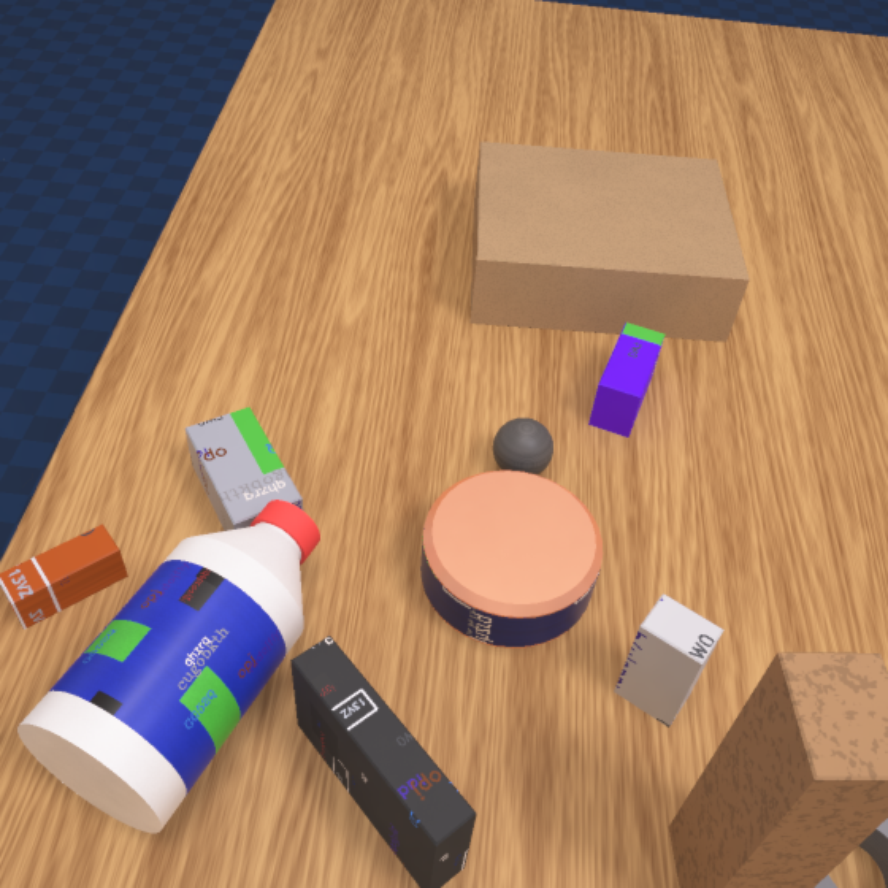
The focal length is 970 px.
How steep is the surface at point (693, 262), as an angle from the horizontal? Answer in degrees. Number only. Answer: 0
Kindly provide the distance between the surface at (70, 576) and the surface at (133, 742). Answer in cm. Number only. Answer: 11.8
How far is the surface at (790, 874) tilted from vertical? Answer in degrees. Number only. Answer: 0
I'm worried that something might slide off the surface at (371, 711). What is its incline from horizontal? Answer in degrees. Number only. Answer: 0
